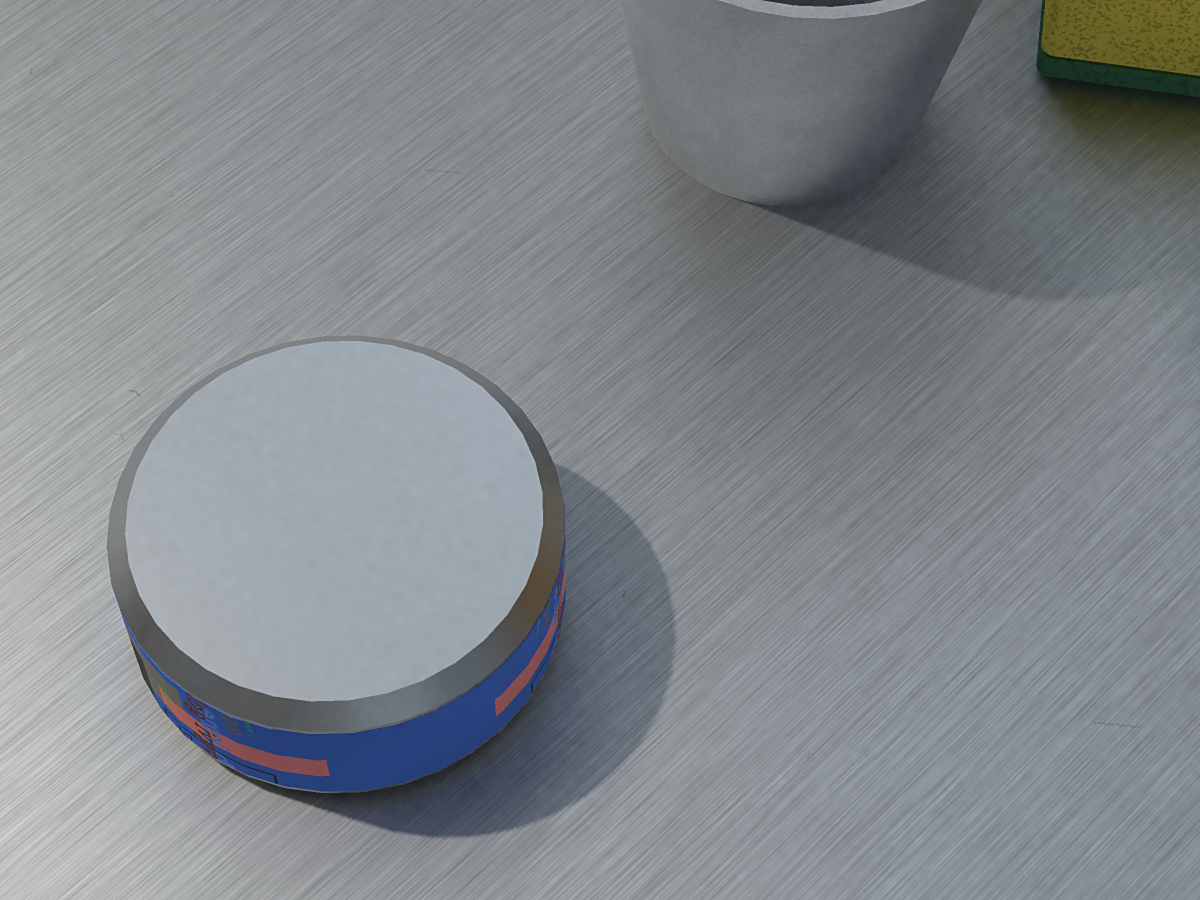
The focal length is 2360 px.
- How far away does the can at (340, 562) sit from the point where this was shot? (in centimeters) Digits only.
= 43.0
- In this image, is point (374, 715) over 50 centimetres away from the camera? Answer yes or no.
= No
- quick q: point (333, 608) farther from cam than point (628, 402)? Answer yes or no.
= No
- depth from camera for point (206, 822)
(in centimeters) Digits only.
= 44.0
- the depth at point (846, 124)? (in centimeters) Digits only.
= 48.7
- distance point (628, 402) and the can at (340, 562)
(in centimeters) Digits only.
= 8.6
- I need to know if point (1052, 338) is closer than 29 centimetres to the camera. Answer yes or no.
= No
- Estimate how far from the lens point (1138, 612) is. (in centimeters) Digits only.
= 46.6
